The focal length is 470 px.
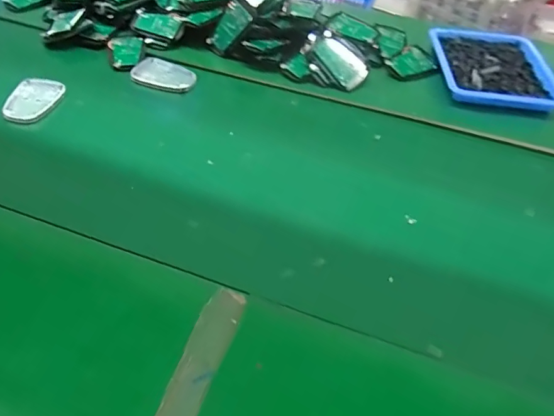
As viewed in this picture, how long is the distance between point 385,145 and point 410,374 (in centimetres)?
37.6

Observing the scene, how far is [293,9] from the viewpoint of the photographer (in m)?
0.82

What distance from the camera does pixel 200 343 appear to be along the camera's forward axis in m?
0.43

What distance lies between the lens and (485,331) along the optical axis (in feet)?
2.13

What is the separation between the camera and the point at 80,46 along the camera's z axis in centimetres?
79.5

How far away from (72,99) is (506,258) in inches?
25.43

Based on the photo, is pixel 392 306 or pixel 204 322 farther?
pixel 392 306

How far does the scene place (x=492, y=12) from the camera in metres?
2.57

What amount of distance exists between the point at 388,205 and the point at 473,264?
13.2 centimetres

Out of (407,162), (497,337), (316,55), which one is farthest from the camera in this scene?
(316,55)

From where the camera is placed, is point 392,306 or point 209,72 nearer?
point 392,306

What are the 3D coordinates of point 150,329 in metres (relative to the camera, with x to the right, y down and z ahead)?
(-0.122, 0.116, 0.444)

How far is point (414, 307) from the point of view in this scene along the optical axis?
27.05 inches

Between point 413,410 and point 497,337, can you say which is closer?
point 413,410

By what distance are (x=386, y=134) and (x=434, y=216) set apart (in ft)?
0.44

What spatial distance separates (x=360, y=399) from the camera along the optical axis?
0.41 m

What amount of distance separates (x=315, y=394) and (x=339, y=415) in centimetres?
2.4

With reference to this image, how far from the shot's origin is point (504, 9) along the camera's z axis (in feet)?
8.42

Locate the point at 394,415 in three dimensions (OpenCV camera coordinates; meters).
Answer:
(0.093, 0.168, 0.407)

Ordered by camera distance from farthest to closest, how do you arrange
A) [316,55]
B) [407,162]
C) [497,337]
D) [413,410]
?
[316,55] → [407,162] → [497,337] → [413,410]

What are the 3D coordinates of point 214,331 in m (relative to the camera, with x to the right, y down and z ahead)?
(-0.060, 0.115, 0.440)

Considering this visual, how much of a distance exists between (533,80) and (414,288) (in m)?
0.42

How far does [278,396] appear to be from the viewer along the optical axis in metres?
0.41
